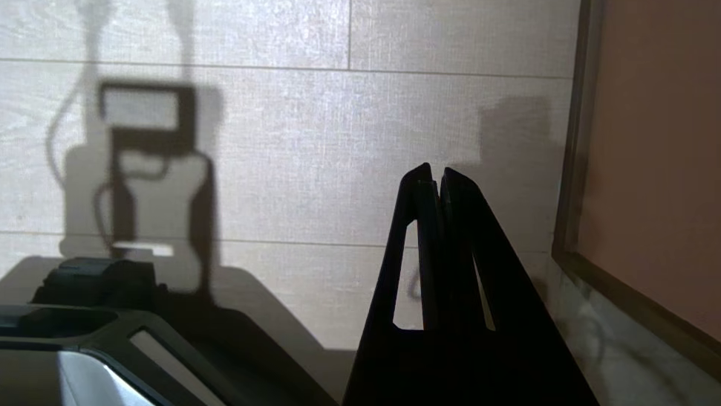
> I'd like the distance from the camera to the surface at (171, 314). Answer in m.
0.596m
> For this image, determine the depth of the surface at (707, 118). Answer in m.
0.297m
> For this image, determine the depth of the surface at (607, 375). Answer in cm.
55.4cm
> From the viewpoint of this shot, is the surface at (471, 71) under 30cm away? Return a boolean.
false
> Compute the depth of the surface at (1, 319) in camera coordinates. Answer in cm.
36.2cm
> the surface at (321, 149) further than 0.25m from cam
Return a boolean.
true
